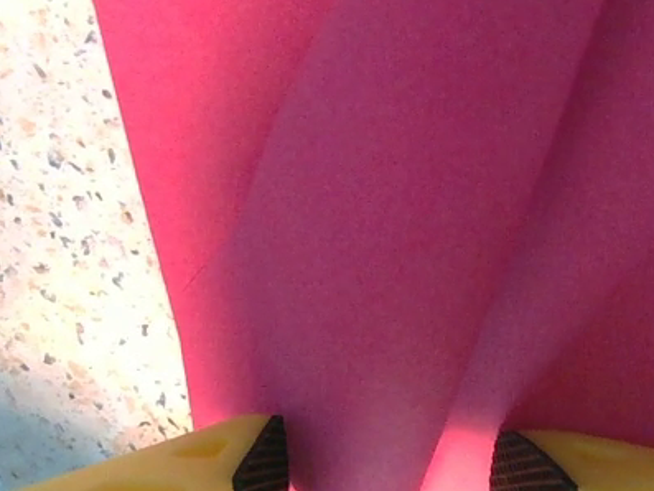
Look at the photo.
Query: which of the spot at pixel 14,486 and the paper at 524,134 does the camera see from farther away
Result: The spot at pixel 14,486
Query: Would you say the spot at pixel 639,455 lies more than 20 cm from where the camera is? (Y/N)
Result: N
Query: Find the distance between the spot at pixel 182,313 and the camera. I need it in cm. A rough figure will do.
Result: Approximately 11 cm
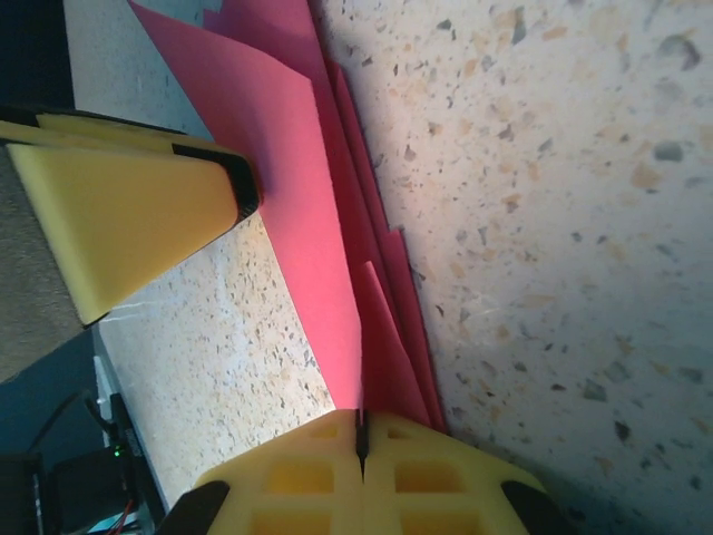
Query: which of the spot at pixel 106,255 and the spot at pixel 280,410 does the camera see from farther away
Result: The spot at pixel 280,410
Query: Would you say the paper at 300,178 lies more than 7 cm from where the camera is? (Y/N)
Result: Y
Query: Find the distance between the spot at pixel 77,433 and the camera. I need it in cm. A rough figure will do.
Result: Approximately 64 cm
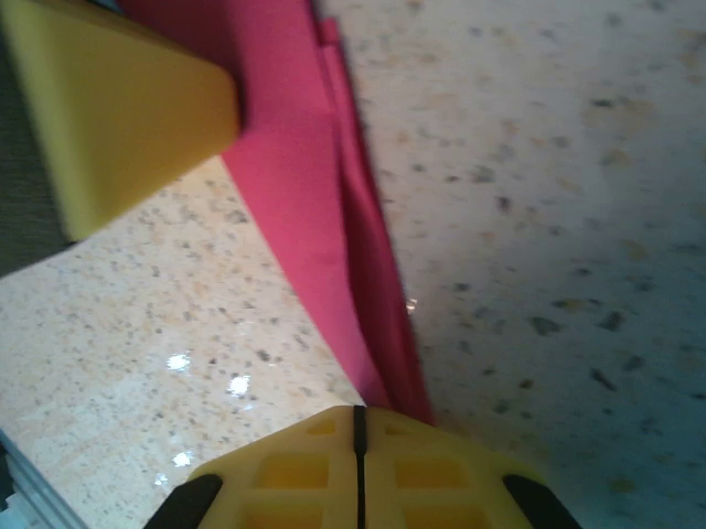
Query: which of the spot at pixel 180,424 and the spot at pixel 536,365 does the camera see from farther away
Result: The spot at pixel 180,424
Query: Would you say the plane at 320,254 lies more than 7 cm from where the camera is? (Y/N)
Result: Y
Query: Find the distance between the spot at pixel 455,263 and the camera. I need it in cm. A rough figure will do.
Result: Approximately 8 cm
